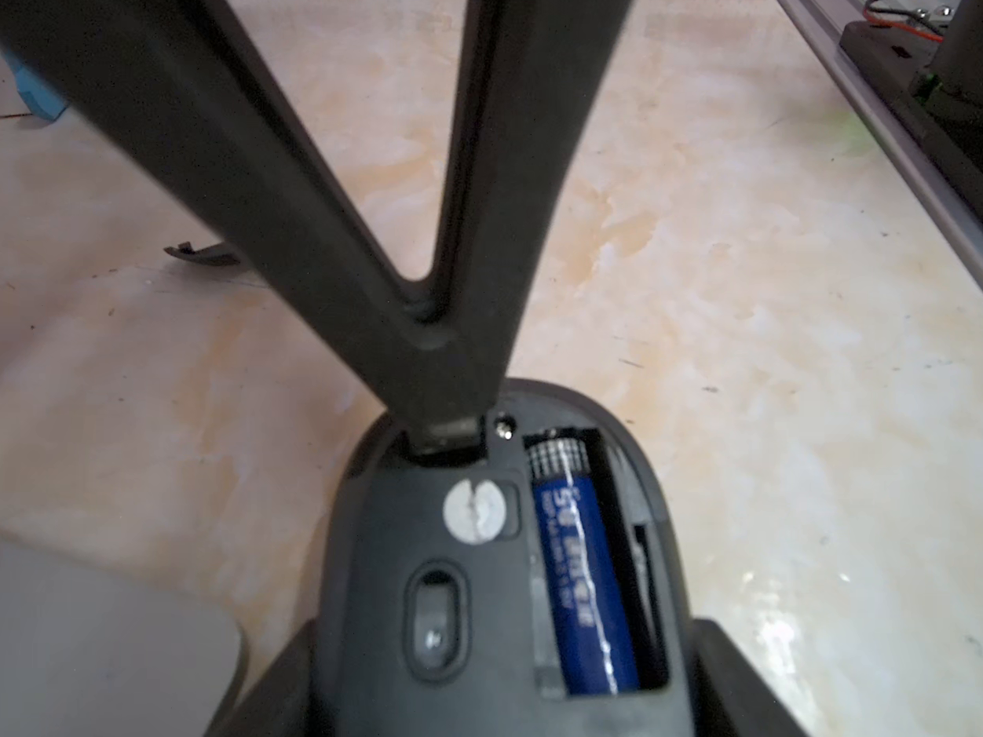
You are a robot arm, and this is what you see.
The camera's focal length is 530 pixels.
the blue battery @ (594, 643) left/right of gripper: Right
